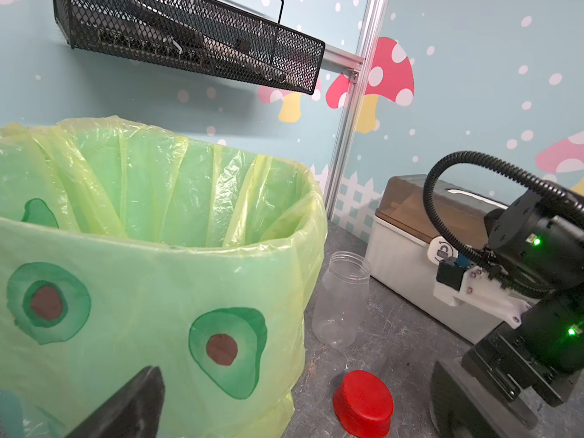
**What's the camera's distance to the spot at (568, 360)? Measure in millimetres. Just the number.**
241

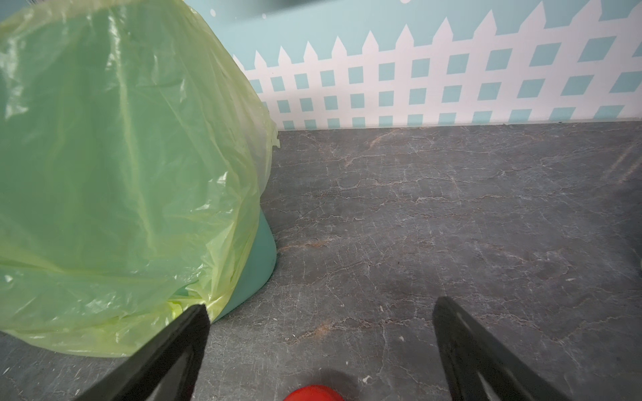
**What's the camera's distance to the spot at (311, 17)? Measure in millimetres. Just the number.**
420

